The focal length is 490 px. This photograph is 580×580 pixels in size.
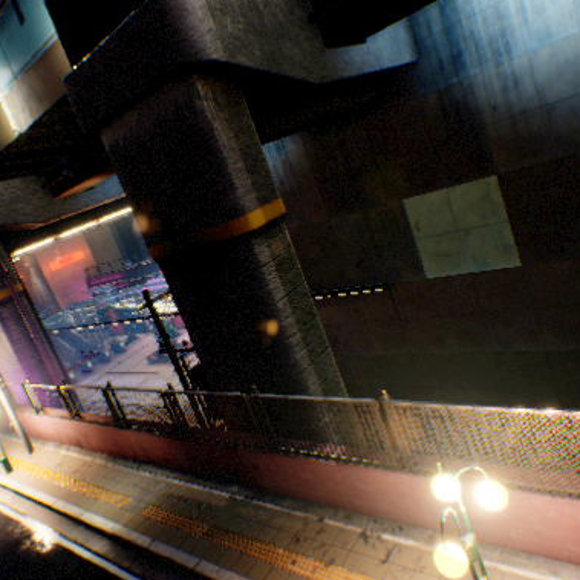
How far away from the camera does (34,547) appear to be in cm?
1054

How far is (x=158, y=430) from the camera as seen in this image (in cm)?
1104

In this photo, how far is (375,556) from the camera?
24.8 ft

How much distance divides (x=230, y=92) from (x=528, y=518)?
8340mm

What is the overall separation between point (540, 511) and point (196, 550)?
553 cm

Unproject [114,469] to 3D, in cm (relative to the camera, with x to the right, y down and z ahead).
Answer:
(-470, 474, 1239)

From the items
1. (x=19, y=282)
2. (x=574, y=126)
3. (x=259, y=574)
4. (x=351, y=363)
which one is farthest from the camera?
(x=351, y=363)

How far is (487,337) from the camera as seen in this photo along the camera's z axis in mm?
18300

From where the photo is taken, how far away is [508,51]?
14.5m

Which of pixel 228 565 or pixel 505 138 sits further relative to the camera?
pixel 505 138

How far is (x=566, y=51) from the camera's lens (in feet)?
45.6

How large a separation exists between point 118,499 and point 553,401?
14531 millimetres

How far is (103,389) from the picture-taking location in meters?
11.8

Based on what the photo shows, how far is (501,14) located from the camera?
14216mm

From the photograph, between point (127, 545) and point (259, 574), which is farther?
point (127, 545)

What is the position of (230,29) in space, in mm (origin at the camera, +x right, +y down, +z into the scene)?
(-1155, -4777, 8875)

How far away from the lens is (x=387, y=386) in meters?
21.5

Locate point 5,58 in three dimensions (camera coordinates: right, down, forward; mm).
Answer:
(-7828, -6330, 12288)

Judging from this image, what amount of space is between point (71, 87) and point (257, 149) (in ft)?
14.7

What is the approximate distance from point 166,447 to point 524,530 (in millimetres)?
7339

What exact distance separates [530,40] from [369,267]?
28.2 ft

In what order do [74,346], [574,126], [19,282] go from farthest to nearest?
[74,346]
[19,282]
[574,126]
